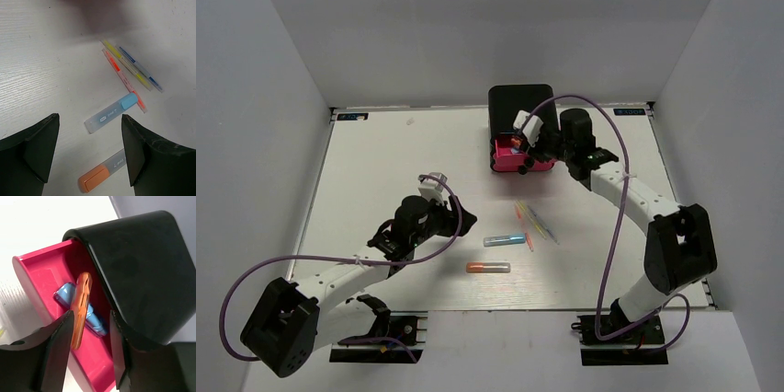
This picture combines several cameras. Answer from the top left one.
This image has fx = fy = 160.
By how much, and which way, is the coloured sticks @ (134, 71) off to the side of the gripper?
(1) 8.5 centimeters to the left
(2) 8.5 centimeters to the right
2
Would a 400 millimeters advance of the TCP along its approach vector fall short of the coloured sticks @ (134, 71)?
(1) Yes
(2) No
2
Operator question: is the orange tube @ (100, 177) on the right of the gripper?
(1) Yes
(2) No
1
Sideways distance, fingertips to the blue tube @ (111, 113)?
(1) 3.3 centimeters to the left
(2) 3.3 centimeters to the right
2
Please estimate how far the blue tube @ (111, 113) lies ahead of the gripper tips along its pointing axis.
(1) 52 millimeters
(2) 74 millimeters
2
